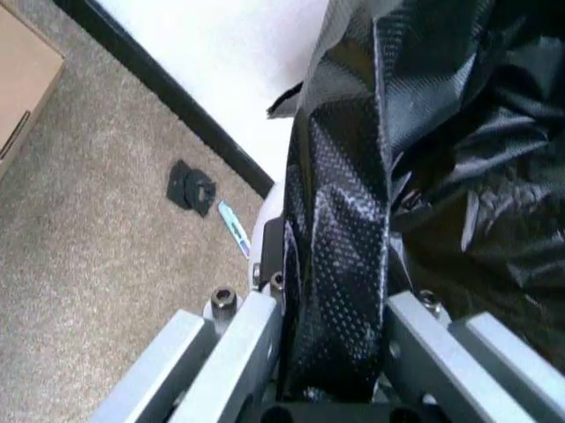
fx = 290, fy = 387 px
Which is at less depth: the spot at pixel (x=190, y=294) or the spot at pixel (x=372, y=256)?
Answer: spot at pixel (x=372, y=256)
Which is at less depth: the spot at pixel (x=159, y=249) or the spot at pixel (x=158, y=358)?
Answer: spot at pixel (x=158, y=358)
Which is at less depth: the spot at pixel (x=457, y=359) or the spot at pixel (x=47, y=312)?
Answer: spot at pixel (x=457, y=359)
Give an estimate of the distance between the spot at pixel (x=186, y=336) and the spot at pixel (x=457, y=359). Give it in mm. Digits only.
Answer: 66
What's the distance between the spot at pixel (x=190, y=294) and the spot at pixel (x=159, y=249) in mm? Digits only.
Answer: 79
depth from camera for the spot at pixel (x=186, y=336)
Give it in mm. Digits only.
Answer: 75
